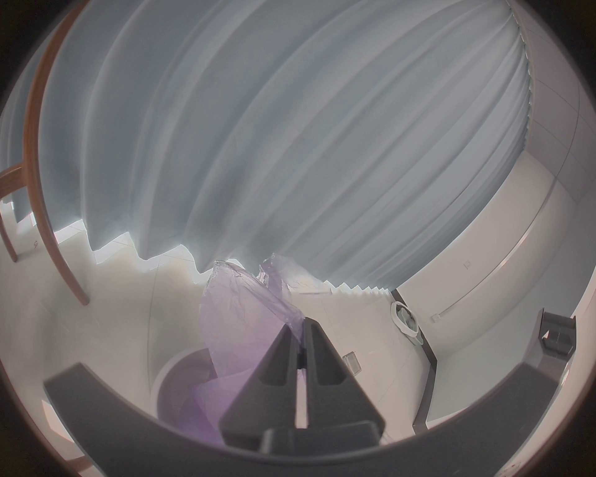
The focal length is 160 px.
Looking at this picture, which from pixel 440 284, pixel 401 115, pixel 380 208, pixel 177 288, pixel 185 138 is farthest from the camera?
pixel 440 284

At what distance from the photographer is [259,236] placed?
0.595 m

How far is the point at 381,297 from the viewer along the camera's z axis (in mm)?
1499

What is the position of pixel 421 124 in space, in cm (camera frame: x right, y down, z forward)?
(38.8, -36.2, 36.2)

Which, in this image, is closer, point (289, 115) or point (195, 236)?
point (289, 115)

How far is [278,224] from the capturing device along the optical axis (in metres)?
0.566

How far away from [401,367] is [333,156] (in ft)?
4.770

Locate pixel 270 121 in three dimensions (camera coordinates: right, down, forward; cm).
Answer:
(-6.2, -26.3, 30.9)

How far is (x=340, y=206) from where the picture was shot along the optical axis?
584 millimetres

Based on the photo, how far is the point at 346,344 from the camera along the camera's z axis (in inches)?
30.44

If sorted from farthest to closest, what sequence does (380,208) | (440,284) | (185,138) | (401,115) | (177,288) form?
(440,284), (380,208), (177,288), (401,115), (185,138)

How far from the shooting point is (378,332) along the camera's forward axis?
3.420 feet

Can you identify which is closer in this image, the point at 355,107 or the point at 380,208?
the point at 355,107

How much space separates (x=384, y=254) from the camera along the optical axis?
92.7cm

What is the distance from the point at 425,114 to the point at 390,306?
171.6 centimetres

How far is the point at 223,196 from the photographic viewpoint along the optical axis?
0.407 meters

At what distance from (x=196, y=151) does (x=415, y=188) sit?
0.771 m

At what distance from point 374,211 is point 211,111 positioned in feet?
1.945

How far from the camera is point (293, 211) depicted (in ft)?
1.731

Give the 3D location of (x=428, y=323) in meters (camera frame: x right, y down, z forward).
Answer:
(1.470, 0.955, 1.382)

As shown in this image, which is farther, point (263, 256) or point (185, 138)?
point (263, 256)

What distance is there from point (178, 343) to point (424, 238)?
1.412 metres

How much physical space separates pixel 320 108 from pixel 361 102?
17.9 centimetres
